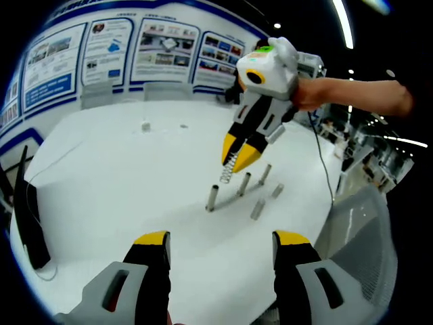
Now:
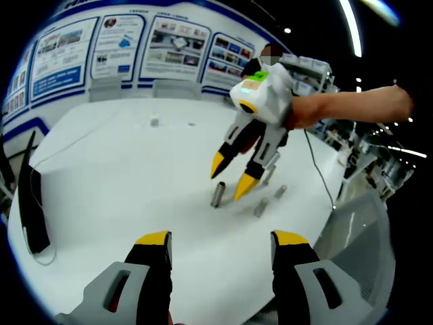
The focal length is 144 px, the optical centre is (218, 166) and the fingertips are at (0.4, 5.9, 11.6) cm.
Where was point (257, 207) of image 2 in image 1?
[254, 209]
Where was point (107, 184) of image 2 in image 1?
[101, 195]
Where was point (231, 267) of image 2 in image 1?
[229, 271]
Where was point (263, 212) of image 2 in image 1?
[260, 214]
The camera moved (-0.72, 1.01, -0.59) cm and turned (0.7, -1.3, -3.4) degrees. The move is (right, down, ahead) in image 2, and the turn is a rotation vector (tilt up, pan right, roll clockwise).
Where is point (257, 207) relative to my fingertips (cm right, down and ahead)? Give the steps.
Same point in image 1: (254, 209)
Lens distortion: small
With the camera's turn undone = (254, 209) rotated by (-0.7, 1.3, 3.4) degrees = (255, 213)
Parallax in y = 213 - 207 = 6 px, too small to triangulate
Estimated depth ≈ 27.8 cm
Right of the camera ≈ 7.9 cm
Down from the camera ≈ 8.5 cm
Offset = (right, down, depth) - fingertips = (7.9, 8.5, 27.8) - (0.4, 5.9, 11.6) = (7.5, 2.6, 16.2) cm
Between the fingers? no
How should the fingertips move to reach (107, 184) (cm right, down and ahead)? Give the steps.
Same point in image 1: (101, 195)
Lens distortion: too large to triangulate
Estimated depth ≈ 22.5 cm
Right of the camera ≈ -22.4 cm
Down from the camera ≈ 3.7 cm
Offset = (right, down, depth) - fingertips = (-22.4, 3.7, 22.5) - (0.4, 5.9, 11.6) = (-22.8, -2.2, 10.9) cm
Between the fingers? no
